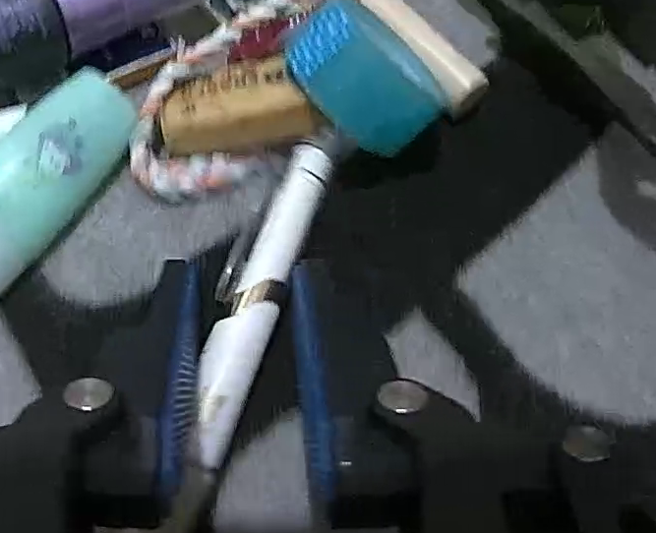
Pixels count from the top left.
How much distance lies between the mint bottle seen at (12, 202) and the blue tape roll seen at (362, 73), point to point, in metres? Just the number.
0.082

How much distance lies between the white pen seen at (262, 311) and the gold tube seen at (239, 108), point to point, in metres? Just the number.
0.049

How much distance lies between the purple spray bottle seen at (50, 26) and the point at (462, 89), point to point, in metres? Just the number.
0.107

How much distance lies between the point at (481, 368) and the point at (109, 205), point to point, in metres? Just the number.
0.094

